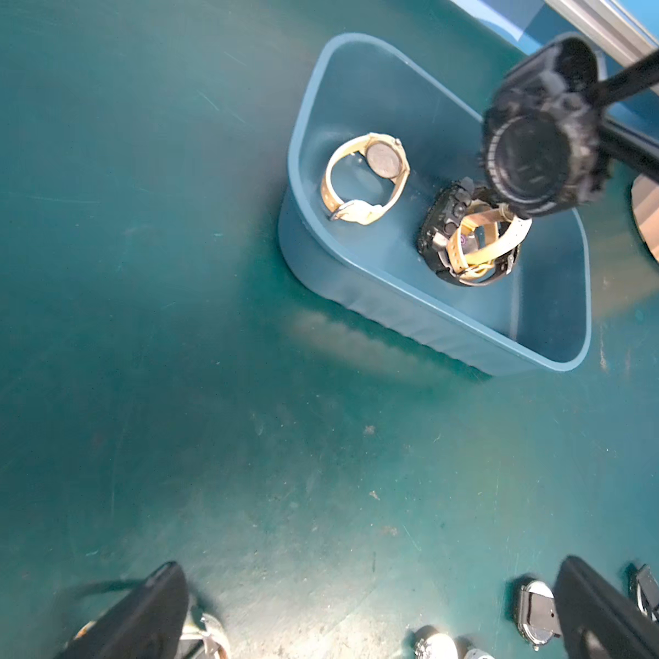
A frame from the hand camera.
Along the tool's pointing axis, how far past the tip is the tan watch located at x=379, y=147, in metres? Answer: The tan watch located at x=379, y=147 is 0.241 metres ahead.
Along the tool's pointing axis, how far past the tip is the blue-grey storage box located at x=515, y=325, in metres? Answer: The blue-grey storage box located at x=515, y=325 is 0.240 metres ahead.
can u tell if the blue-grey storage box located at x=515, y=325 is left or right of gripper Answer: Right!
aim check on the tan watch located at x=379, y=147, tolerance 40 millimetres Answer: no
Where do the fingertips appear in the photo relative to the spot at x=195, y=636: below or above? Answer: The fingertips appear above the spot at x=195, y=636 in the photo.
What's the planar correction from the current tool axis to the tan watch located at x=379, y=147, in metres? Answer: To center the tan watch located at x=379, y=147 on the tool axis, the gripper moves 0.006 metres to the right and 0.090 metres up.
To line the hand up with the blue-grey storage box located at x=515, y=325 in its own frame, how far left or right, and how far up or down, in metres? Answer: The sideways and vertical offset from the gripper's axis to the blue-grey storage box located at x=515, y=325 is 0.128 metres to the right and 0.043 metres down.
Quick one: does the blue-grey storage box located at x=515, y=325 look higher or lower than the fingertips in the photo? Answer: The blue-grey storage box located at x=515, y=325 is higher in the photo.
